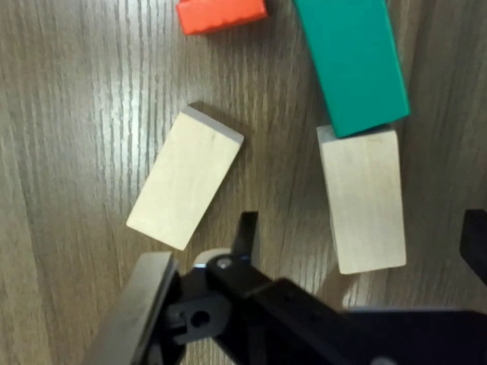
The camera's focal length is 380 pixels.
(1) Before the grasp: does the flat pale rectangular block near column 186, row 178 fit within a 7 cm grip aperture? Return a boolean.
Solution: True
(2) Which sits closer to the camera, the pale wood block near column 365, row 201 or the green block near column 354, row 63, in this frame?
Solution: green block
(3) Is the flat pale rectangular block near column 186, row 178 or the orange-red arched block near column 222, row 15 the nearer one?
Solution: orange-red arched block
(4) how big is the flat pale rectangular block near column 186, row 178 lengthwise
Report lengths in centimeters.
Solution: 6.2
